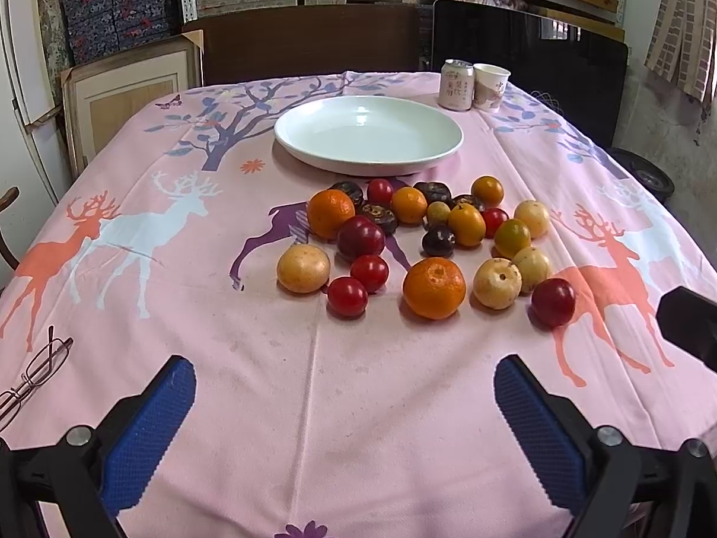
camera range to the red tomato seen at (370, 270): 28.6 centimeters.
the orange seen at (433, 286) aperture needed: 4.8 centimeters.
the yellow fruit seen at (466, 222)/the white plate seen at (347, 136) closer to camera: The yellow fruit.
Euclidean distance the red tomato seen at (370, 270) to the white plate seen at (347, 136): 29.1 centimeters.
